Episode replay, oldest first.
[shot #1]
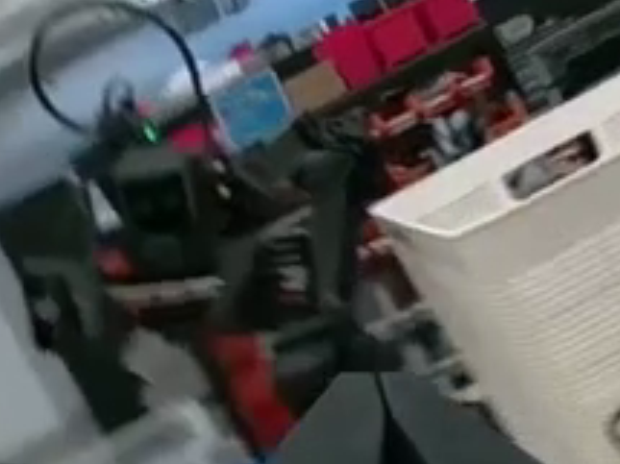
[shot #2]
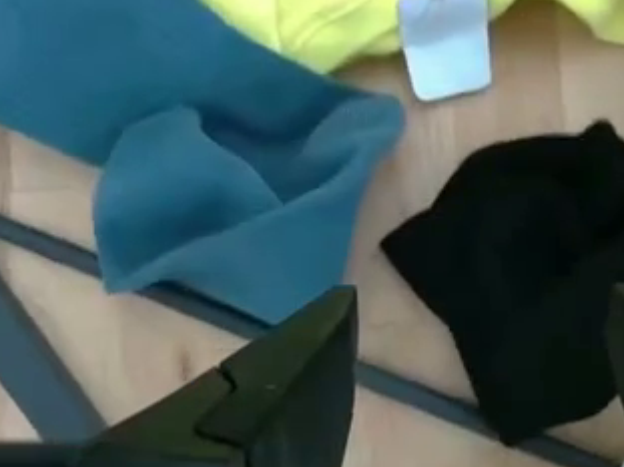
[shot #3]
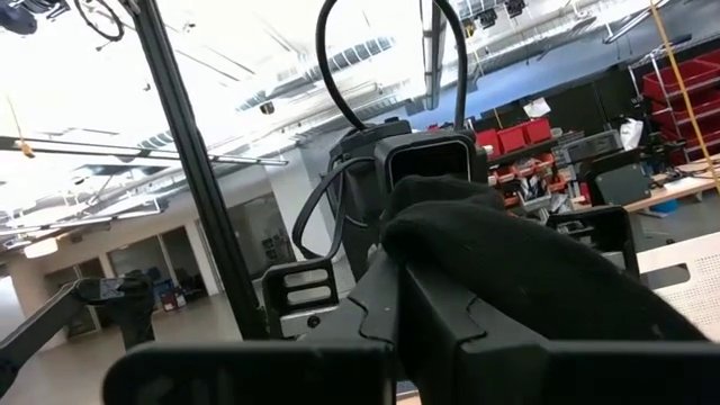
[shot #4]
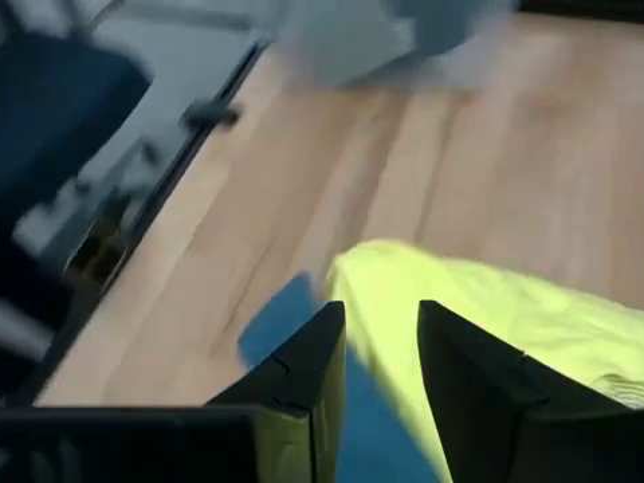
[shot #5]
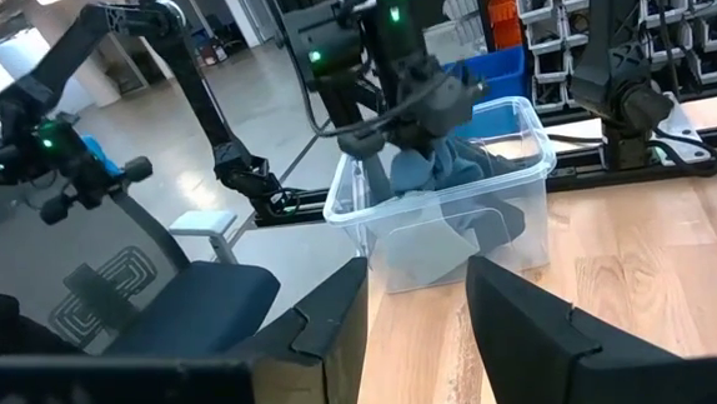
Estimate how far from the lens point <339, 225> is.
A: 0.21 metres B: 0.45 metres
B
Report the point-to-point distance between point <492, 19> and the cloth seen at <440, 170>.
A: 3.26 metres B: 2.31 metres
B
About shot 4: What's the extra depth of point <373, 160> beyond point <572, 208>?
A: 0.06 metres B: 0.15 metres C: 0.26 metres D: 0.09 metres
A
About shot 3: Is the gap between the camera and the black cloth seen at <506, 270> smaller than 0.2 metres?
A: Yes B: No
A
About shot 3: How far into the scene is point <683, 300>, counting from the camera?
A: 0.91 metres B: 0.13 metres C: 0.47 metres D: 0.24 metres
C
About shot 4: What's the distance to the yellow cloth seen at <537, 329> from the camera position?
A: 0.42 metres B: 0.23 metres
B
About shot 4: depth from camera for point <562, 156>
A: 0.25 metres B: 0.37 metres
B
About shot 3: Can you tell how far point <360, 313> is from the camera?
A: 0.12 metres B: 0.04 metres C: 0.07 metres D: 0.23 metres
C
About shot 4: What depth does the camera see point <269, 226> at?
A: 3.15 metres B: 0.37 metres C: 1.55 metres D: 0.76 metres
B
